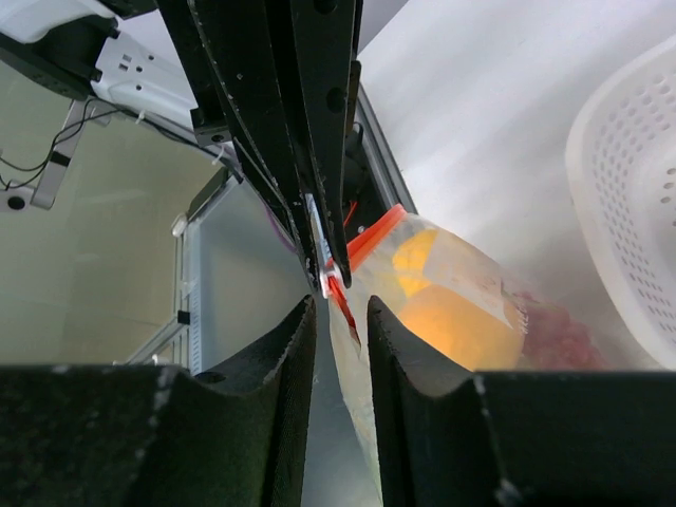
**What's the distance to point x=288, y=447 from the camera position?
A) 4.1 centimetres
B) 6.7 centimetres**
B) 6.7 centimetres

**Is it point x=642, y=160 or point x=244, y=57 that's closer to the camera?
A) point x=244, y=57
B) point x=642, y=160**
A) point x=244, y=57

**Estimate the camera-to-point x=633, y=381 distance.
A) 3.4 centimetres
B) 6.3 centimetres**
A) 3.4 centimetres

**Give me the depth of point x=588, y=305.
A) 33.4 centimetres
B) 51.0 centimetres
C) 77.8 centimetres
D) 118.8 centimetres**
A) 33.4 centimetres

